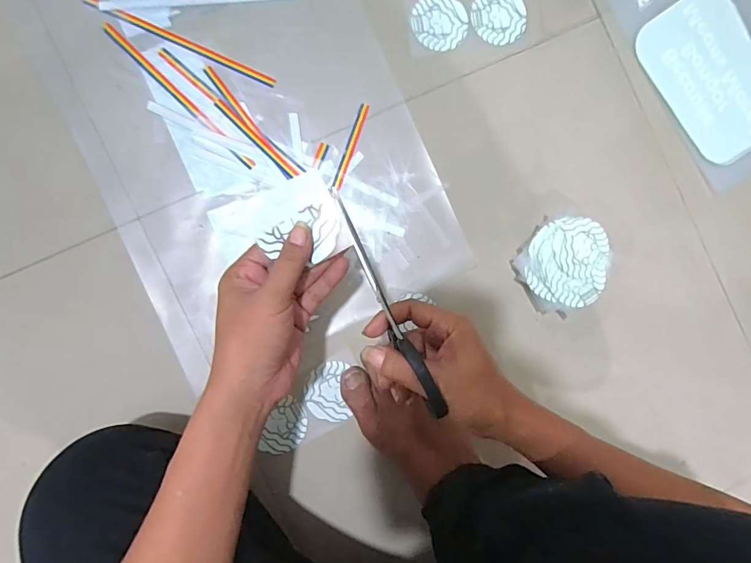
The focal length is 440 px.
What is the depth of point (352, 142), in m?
0.506
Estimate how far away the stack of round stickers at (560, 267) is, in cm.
51.7
